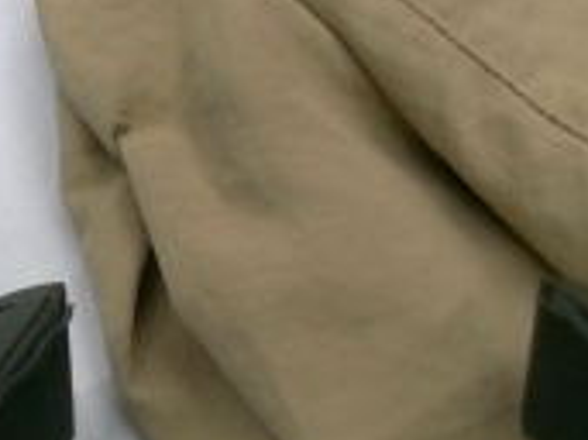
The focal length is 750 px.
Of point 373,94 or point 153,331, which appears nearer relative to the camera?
point 153,331

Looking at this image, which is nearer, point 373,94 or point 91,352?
point 91,352

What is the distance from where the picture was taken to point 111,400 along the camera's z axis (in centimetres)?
11.1

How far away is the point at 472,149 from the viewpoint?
0.122 m

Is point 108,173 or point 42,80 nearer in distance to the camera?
point 108,173

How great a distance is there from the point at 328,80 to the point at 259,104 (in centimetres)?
1.6

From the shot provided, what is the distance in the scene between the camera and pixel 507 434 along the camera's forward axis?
97 millimetres

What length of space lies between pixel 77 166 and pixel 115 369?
3.7 centimetres

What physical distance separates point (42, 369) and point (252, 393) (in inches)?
1.12

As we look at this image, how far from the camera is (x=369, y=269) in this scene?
4.11 inches

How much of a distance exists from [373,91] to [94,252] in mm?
57

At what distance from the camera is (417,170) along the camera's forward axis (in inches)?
4.99

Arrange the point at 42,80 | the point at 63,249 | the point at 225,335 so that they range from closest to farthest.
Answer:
the point at 225,335, the point at 63,249, the point at 42,80

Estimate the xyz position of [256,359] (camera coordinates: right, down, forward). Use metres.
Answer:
(-0.005, 0.018, 0.096)

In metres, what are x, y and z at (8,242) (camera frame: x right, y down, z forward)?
(-0.050, 0.004, 0.126)

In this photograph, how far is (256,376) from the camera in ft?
0.313

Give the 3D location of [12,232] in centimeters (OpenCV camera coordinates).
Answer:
(-5.0, 0.2, 12.7)

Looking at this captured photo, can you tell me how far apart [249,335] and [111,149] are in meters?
0.042

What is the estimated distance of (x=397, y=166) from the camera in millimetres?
123

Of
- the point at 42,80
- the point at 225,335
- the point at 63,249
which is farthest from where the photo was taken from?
the point at 42,80

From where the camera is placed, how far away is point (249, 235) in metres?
0.106

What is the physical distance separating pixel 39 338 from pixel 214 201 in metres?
0.039

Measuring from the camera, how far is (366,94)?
0.436 feet
